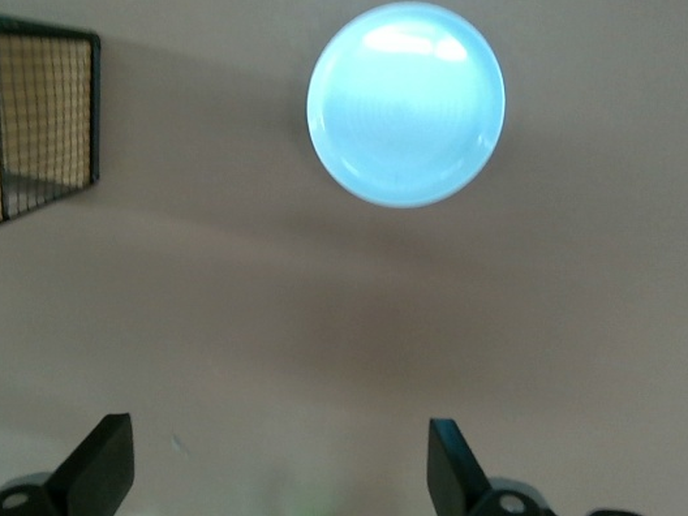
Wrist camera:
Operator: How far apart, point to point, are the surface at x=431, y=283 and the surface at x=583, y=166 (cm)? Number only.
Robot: 19.0
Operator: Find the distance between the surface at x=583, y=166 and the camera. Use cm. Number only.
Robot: 49.9
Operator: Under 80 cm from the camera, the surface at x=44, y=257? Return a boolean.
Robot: true
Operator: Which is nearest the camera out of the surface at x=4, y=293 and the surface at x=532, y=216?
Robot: surface at x=532, y=216
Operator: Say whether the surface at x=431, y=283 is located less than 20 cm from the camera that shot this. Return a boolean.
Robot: false
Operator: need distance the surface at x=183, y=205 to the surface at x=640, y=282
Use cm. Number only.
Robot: 49.4
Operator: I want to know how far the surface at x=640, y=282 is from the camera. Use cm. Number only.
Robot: 53.9
